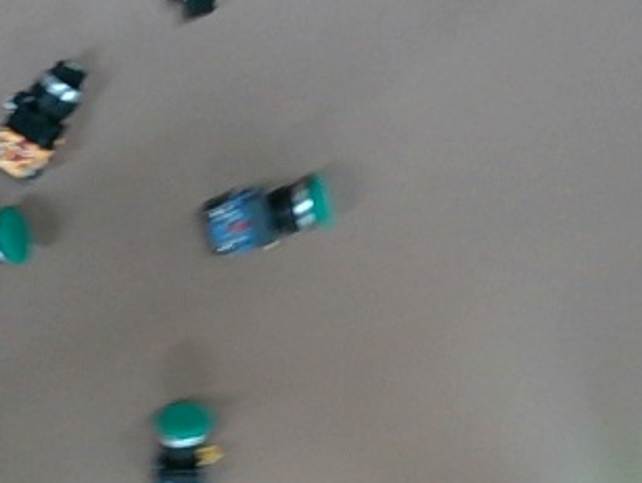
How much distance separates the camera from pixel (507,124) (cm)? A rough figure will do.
55 cm.
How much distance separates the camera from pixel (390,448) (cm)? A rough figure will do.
63 cm.
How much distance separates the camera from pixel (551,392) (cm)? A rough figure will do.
63 cm.
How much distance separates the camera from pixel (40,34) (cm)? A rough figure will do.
49 cm.
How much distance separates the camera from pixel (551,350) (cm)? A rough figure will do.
62 cm.
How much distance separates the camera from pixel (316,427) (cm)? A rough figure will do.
61 cm.
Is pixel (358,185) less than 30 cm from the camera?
Nope.
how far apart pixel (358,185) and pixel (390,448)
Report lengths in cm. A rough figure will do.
21 cm.
